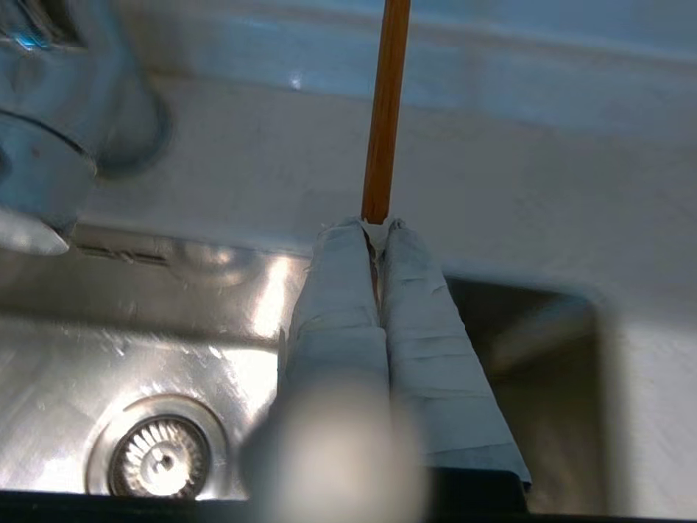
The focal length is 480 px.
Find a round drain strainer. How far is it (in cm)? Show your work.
Pixel: (162, 455)
Edge pixels: (115, 455), (207, 459)
Size in the image = √((207 − 115)² + (459 − 455)²) = 92 px
Actual size ≈ 7.7 cm
Depth = focal length × actual size ÷ size in the image = 480 × 7.7 ÷ 92 = 40.2 cm
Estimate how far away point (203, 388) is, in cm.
41.3
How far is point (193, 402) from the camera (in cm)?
40.9
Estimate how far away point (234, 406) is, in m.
0.410
